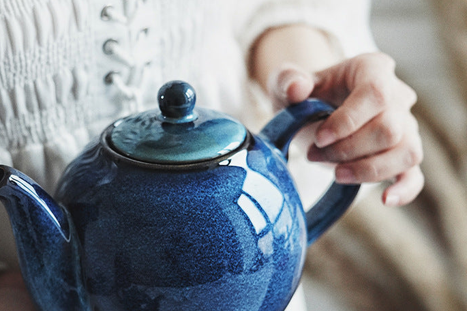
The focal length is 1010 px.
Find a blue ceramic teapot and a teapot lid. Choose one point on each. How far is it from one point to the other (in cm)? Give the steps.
Blue ceramic teapot: at (169, 231), depth ≈ 54.5 cm
Teapot lid: at (176, 129), depth ≈ 56.9 cm
Offset across the image ≈ 5.7 cm
Depth offset = 56.9 − 54.5 = 2.4 cm
Distance = √(offset across the image² + depth offset²) = √(5.7² + 2.4²) = 6.2 cm
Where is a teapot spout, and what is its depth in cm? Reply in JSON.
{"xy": [41, 247], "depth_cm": 56.6}
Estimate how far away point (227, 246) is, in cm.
55.2
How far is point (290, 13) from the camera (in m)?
0.768
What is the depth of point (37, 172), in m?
0.662
